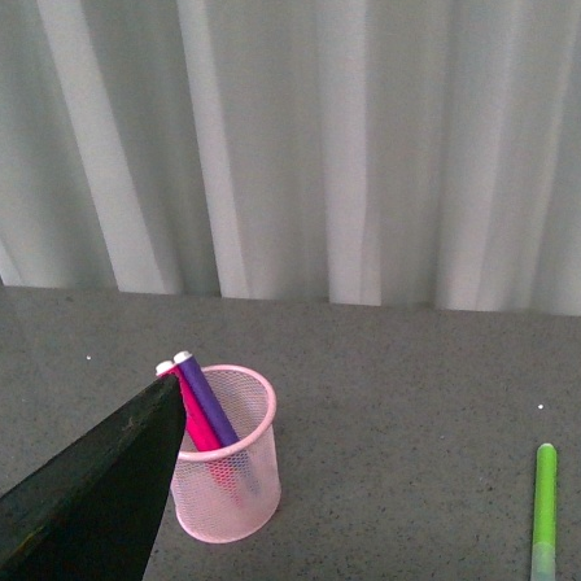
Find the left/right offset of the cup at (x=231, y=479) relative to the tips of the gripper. 8.3 cm to the left
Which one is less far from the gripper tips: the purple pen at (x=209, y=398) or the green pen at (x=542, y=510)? the purple pen
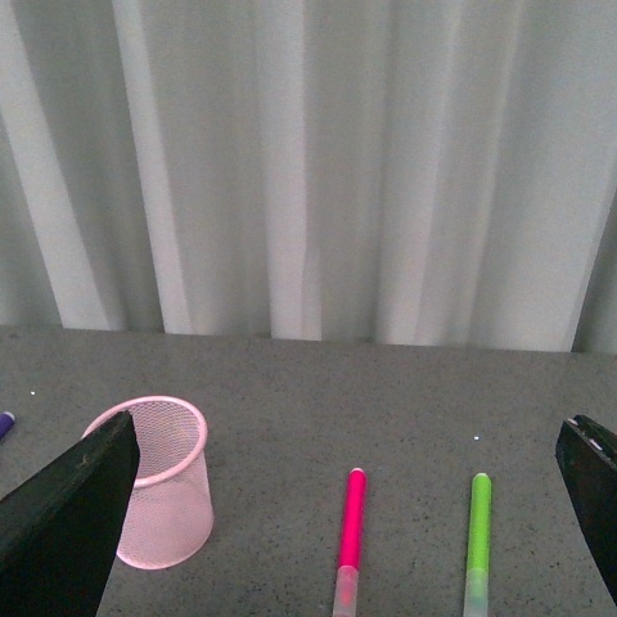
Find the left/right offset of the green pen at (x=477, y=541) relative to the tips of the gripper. 12.8 cm to the right
